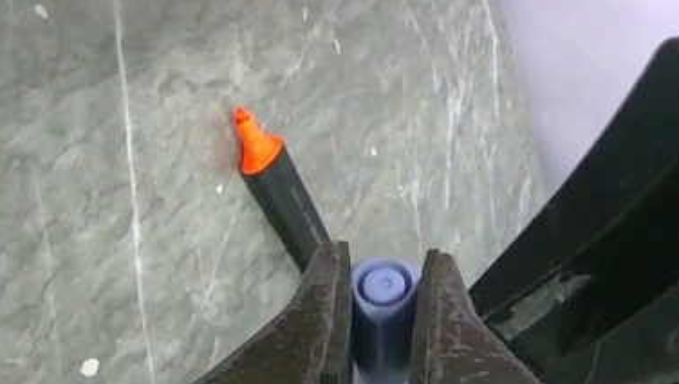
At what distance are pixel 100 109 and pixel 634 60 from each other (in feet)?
1.69

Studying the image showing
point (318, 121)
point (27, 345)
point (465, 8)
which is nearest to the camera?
point (27, 345)

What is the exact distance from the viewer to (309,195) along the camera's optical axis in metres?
0.40

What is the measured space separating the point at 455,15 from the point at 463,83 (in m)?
0.05

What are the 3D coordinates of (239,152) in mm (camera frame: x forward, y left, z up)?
(374, 46, 19)

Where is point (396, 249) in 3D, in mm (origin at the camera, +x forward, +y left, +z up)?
(487, -37, -36)

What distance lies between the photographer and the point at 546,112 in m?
0.73

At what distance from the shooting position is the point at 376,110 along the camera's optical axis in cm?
47.6

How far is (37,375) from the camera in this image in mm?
283

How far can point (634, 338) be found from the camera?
0.15m

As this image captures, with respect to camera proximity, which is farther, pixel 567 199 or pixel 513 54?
pixel 513 54

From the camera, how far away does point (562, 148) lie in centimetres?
74.6

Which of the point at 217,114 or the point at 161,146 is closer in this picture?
the point at 161,146

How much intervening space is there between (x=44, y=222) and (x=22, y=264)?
0.65 inches

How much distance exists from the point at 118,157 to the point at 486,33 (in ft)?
1.28

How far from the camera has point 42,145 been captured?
29.0 centimetres

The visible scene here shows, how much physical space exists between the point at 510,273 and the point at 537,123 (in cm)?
59.3

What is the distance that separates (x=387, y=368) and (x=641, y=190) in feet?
0.24

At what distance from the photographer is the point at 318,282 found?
121 millimetres

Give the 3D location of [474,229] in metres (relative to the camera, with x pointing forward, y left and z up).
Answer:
(0.583, -0.103, -0.028)

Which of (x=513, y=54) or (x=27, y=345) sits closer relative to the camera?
(x=27, y=345)

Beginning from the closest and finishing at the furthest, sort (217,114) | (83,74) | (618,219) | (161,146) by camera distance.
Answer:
(618,219), (83,74), (161,146), (217,114)

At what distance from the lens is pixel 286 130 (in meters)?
0.40
